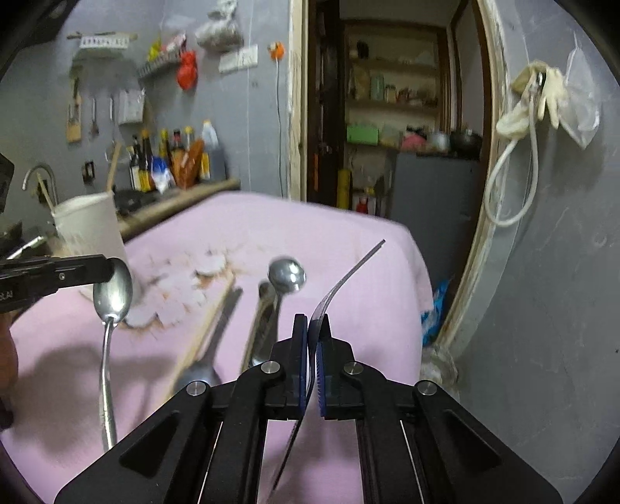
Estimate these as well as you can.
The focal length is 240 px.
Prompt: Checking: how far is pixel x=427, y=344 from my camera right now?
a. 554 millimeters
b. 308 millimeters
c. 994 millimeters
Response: c. 994 millimeters

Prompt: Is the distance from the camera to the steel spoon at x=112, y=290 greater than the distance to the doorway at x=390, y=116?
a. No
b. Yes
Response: a. No

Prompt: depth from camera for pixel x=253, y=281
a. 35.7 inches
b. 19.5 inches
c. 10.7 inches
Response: c. 10.7 inches

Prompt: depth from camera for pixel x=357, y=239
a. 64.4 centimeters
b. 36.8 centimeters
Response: b. 36.8 centimeters

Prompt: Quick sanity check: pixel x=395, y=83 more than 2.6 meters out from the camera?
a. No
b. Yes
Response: a. No

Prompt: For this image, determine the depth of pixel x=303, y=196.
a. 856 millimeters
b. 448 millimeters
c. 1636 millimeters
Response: a. 856 millimeters

